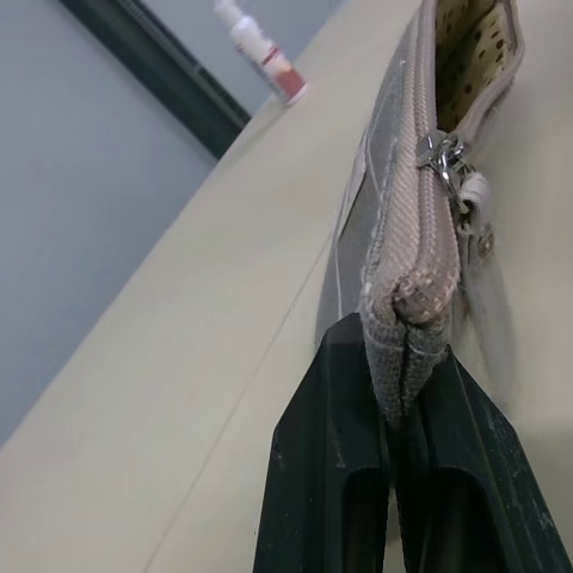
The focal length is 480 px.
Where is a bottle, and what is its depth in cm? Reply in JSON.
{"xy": [258, 49], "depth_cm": 55.5}
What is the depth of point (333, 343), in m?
0.08
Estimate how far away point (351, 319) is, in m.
0.08
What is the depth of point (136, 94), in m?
0.91
